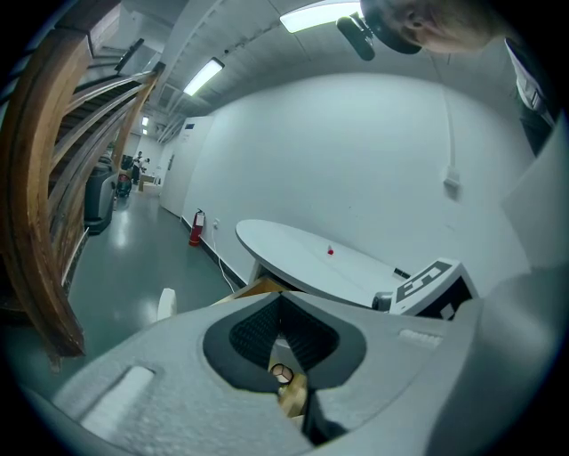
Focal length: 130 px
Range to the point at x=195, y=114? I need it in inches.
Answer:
91.5
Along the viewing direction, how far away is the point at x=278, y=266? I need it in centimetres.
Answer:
21.7
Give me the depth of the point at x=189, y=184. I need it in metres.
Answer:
1.991
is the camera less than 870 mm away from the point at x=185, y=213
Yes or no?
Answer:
No.
